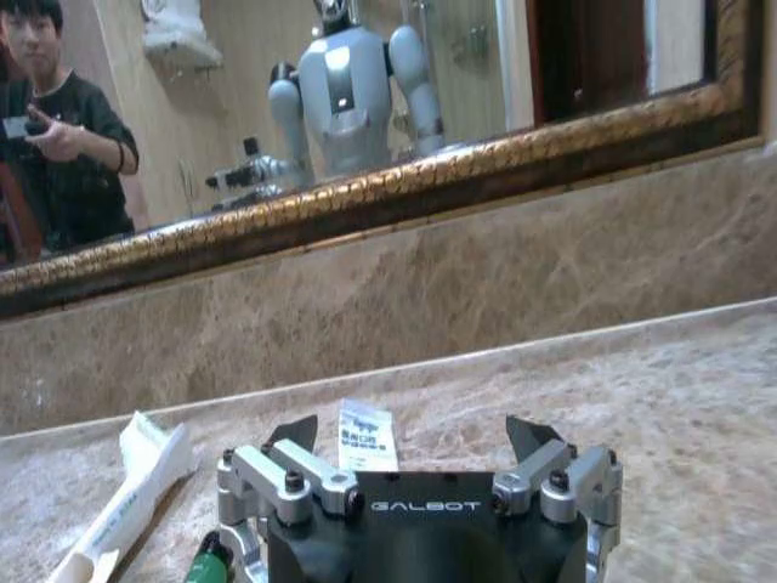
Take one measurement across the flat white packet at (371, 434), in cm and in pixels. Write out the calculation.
Actual span ≈ 5.3 cm
Endpoints: (338, 434), (395, 434)
Span in pixels = 395 − 338 = 57 px
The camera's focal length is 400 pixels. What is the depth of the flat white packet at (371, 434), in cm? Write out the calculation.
Distance = focal length × actual span / span in pixels = 400 × 5.3 / 57 = 37.2 cm
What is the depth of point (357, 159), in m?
1.25
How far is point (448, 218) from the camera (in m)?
0.44
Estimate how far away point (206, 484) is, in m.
0.37
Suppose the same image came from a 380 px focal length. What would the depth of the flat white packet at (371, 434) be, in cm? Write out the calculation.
Distance = focal length × actual span / span in pixels = 380 × 5.3 / 57 = 35.3 cm
